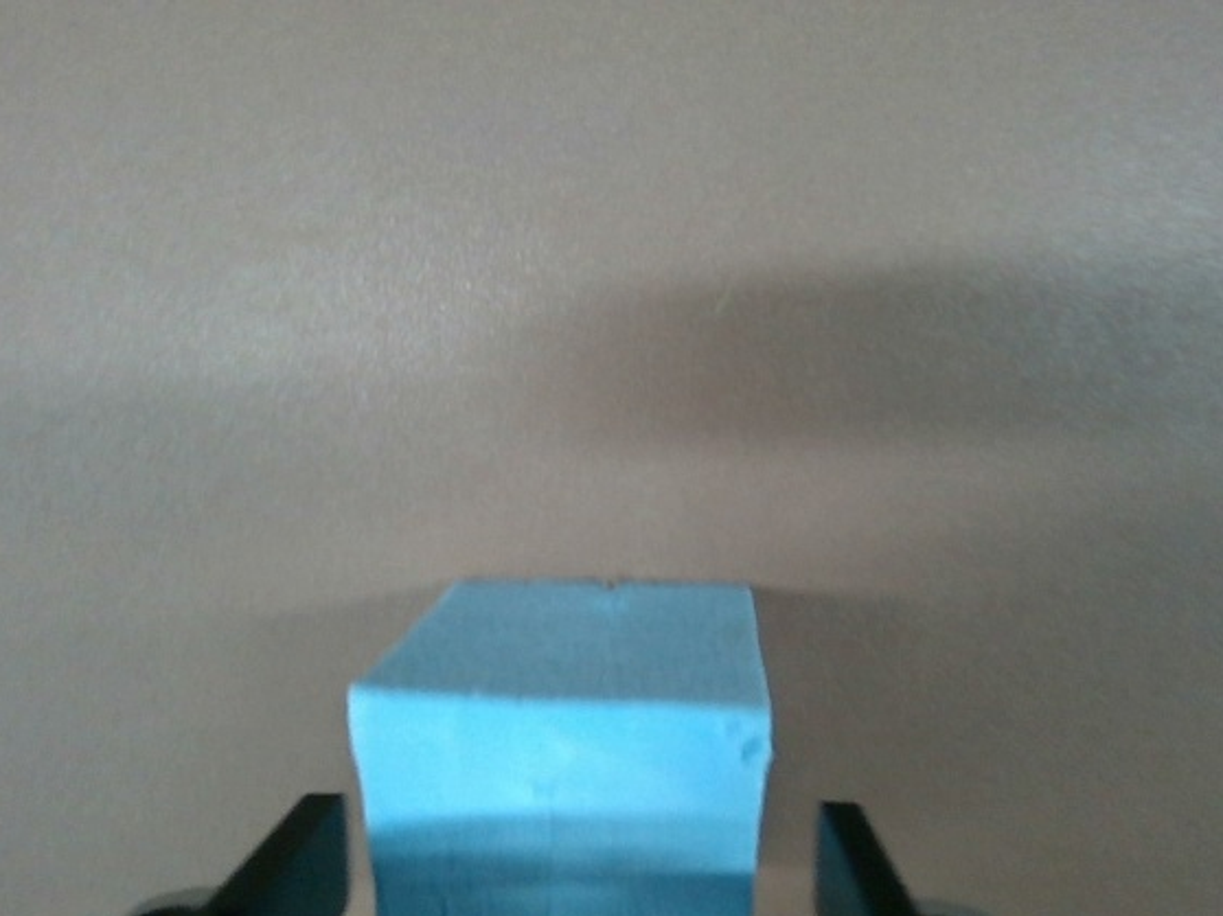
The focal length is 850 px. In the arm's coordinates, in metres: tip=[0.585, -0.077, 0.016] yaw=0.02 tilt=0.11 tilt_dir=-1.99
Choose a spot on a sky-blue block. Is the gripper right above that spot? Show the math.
Sky-blue block: at (564, 735)
Where the gripper would land: (582, 856)
Gap right in the picture ≈ 0.004 m
Gap up in the picture ≈ 0.046 m
Picture right, in the arm's axes = (cos(yaw), sin(yaw)) = (cos(0.02), sin(0.02)) = (1.000, 0.020)
Picture up, in the arm's axes = (-sin(yaw), cos(yaw)) = (-0.020, 1.000)
Move = gap right · picture right + gap up · picture up = 0.004 · (1.000, 0.020) + 0.046 · (-0.020, 1.000) = (0.003, 0.046) m
Target = tip + move = (0.585, -0.077) + (0.003, 0.046) = (0.588, -0.031) m
Length of the move = √(0.003² + 0.046²) = 0.046 m
Lined up (within 0.02 m)? 0.046 ≥ 0.02, so no
